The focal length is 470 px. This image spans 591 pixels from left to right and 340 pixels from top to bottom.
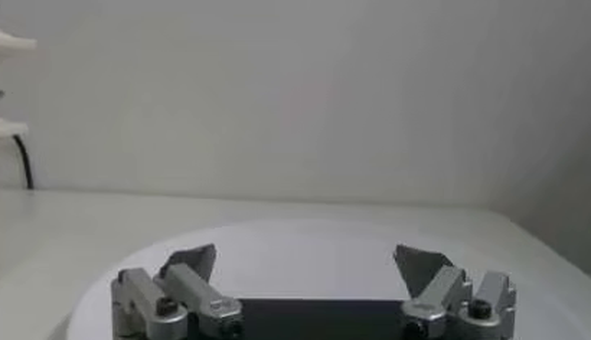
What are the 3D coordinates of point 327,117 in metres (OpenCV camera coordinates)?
(0.043, -0.070, 0.627)

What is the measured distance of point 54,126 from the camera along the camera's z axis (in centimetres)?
62.2

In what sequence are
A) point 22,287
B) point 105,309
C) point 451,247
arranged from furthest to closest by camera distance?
point 451,247, point 22,287, point 105,309

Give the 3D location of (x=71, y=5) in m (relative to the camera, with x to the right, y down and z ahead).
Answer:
(-0.290, -0.213, 0.590)

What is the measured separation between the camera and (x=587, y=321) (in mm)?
371

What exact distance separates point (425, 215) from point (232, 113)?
28.6cm

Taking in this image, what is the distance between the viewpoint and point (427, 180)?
652 millimetres

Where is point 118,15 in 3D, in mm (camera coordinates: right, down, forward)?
(-228, -200, 593)

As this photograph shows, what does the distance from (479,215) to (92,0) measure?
577mm

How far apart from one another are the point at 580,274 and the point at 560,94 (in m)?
0.272

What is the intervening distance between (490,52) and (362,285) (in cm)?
37.8

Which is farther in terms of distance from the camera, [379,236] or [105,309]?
[379,236]

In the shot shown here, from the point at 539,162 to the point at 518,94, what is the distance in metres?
0.100

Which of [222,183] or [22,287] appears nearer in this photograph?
[22,287]

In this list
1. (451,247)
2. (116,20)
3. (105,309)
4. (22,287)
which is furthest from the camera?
(116,20)

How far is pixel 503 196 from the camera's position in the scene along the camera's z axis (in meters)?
0.661

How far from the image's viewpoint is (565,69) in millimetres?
617

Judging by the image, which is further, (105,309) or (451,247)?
(451,247)

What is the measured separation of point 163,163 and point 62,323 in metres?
0.330

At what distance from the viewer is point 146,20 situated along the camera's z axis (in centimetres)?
59.4

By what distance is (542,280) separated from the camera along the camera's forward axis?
44.0cm

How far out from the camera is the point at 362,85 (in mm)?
617

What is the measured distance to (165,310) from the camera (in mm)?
148
